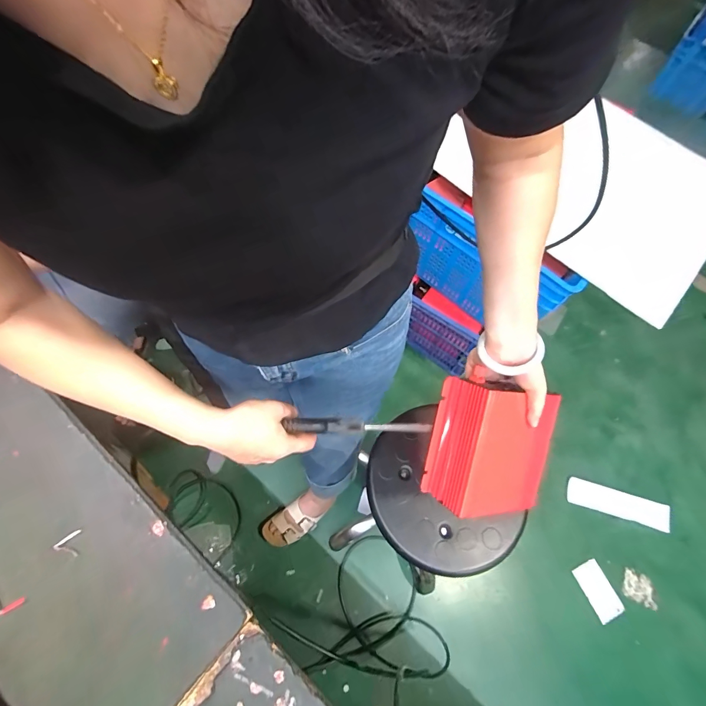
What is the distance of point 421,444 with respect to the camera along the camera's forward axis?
75.5 centimetres

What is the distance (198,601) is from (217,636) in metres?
0.041

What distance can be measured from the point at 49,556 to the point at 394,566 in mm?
868

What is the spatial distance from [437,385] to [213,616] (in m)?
1.047

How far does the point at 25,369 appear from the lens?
31.8 cm

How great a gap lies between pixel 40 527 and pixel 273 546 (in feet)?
2.328

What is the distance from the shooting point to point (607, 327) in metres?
1.410

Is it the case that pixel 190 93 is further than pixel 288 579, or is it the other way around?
pixel 288 579

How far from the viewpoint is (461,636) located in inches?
39.20

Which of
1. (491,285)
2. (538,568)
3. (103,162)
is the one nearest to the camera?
(103,162)

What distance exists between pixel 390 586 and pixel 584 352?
41.99 inches

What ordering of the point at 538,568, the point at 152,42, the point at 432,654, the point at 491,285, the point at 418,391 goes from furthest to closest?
the point at 418,391 → the point at 538,568 → the point at 432,654 → the point at 491,285 → the point at 152,42

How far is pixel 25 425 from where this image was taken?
491mm

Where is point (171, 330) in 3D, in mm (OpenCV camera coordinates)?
(-203, -25, 415)

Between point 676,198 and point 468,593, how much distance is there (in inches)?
46.14

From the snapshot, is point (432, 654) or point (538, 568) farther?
point (538, 568)

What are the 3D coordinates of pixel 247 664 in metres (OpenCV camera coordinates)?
(-0.112, 0.333, 0.397)

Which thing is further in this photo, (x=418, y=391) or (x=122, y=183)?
(x=418, y=391)

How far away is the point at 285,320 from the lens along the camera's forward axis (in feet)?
1.115

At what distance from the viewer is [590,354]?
54.71 inches

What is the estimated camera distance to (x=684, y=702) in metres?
0.908

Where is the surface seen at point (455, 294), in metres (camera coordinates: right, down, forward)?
(0.297, -0.169, 1.079)

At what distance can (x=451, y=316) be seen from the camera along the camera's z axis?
1.114 meters
